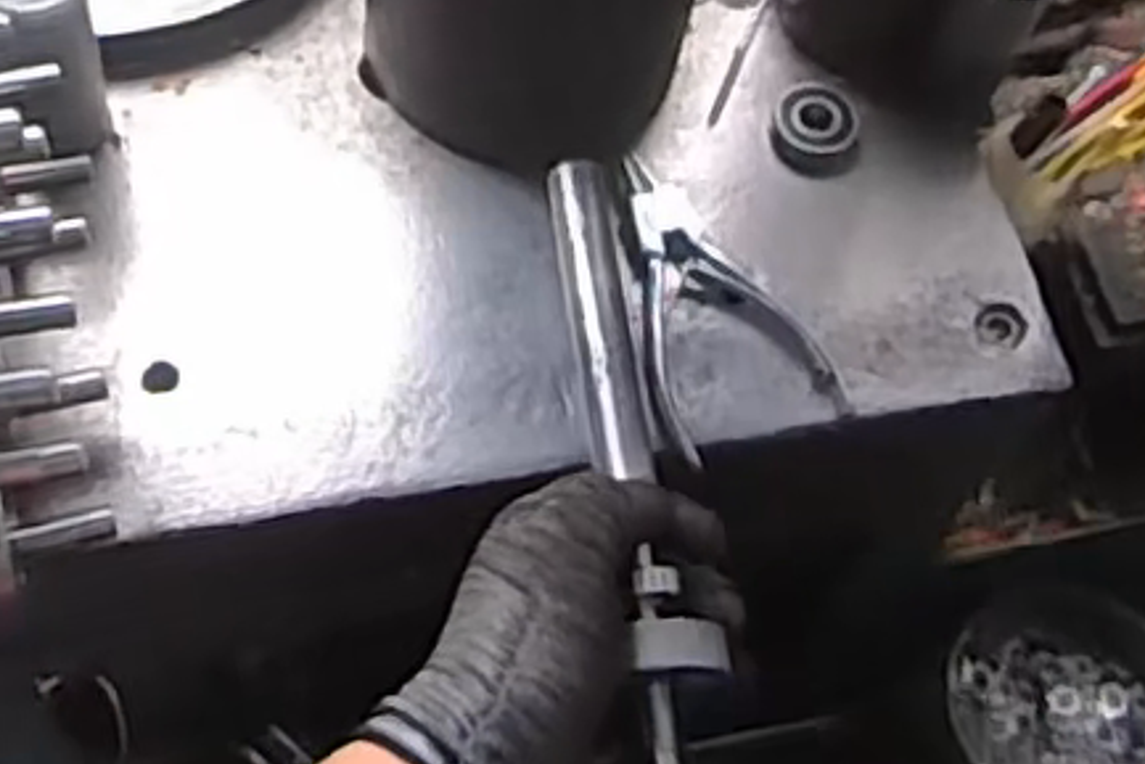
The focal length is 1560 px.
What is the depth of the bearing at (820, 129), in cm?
63.5
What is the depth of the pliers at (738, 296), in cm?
59.5
